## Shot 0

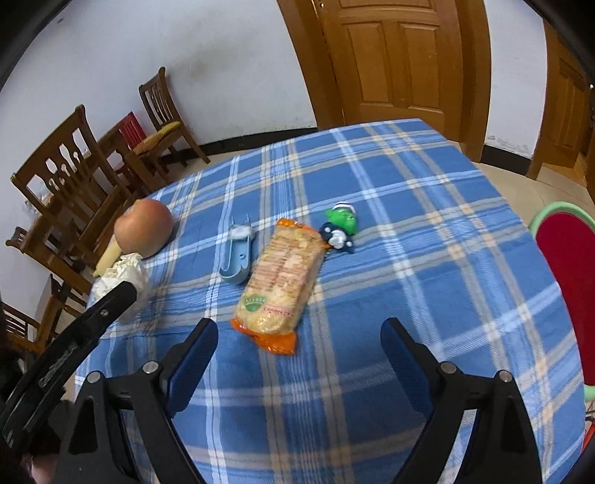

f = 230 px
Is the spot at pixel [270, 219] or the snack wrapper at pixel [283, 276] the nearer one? The snack wrapper at pixel [283, 276] is nearer the lens.
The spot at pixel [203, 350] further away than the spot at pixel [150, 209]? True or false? False
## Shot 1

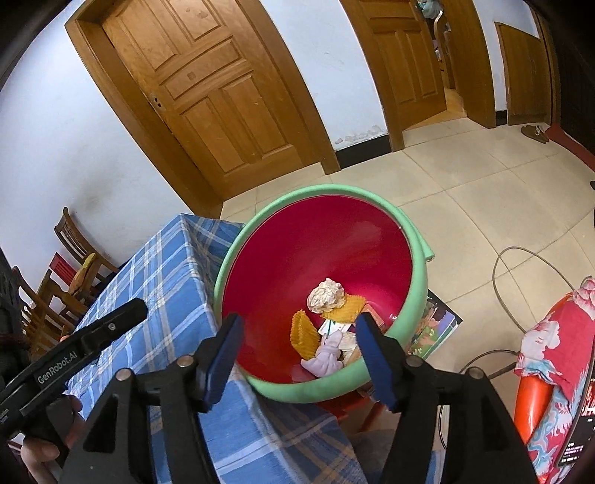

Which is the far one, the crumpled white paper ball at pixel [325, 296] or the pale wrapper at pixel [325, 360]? The crumpled white paper ball, by depth.
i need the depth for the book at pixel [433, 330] Depth: 35.0 cm.
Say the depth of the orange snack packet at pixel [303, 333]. Approximately 35.8 cm.
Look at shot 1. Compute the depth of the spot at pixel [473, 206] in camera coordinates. Estimated at 74.9 cm.
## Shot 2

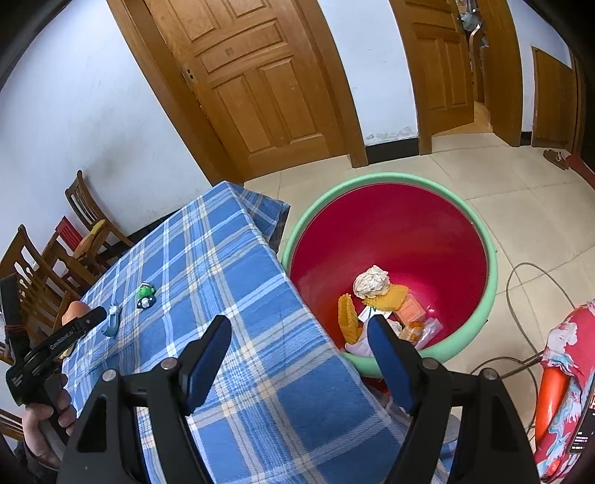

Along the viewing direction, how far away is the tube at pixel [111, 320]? The tube at pixel [111, 320] sits about 26.4 cm away.
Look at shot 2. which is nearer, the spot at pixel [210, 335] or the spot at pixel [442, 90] It looks like the spot at pixel [210, 335] is nearer.
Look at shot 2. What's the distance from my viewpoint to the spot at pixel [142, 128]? Roughly 97.7 cm.
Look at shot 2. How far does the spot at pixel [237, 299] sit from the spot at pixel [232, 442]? They're about 13.4 cm apart.
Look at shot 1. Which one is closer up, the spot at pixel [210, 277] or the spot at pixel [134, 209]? Closer: the spot at pixel [210, 277]
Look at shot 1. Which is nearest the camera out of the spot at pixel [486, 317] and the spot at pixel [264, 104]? Going with the spot at pixel [486, 317].
